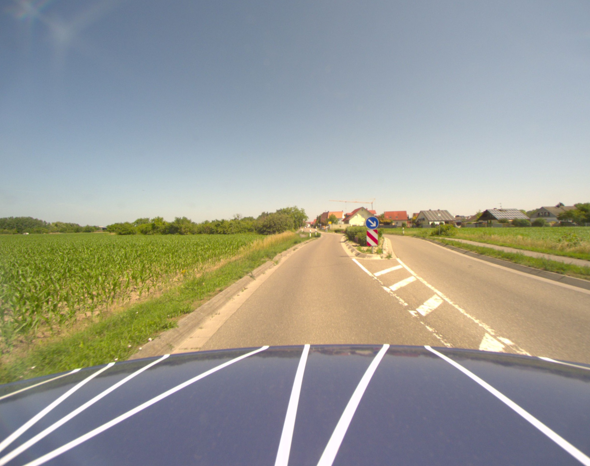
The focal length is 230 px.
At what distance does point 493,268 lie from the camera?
828cm

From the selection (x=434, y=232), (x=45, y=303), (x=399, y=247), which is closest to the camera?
(x=45, y=303)

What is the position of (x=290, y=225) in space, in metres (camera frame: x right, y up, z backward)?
(-1.22, 2.13, -69.27)

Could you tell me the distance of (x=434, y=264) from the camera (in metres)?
9.18

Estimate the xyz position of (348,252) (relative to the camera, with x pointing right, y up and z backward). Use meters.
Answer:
(3.25, -1.14, -13.83)

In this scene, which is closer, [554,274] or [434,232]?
[554,274]

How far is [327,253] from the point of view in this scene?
543 inches

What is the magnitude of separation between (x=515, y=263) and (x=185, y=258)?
15.3 m

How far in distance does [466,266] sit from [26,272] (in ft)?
59.7

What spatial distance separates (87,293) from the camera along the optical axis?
22.8 ft

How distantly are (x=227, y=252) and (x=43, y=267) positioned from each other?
8984 mm

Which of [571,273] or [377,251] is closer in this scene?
[571,273]

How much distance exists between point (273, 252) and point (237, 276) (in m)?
5.55

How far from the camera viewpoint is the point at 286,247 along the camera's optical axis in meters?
17.5

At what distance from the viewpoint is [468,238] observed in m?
22.7

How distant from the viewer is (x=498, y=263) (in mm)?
8502

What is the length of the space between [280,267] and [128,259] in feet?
30.7

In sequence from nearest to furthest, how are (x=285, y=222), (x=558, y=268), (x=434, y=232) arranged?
(x=558, y=268) → (x=434, y=232) → (x=285, y=222)

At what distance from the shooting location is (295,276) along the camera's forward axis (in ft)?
26.1

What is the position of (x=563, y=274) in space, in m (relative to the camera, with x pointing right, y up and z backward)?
(7.43, -1.15, -6.09)

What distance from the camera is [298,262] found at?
10878mm

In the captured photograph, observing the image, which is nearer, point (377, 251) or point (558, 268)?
point (558, 268)

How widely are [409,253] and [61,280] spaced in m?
15.3
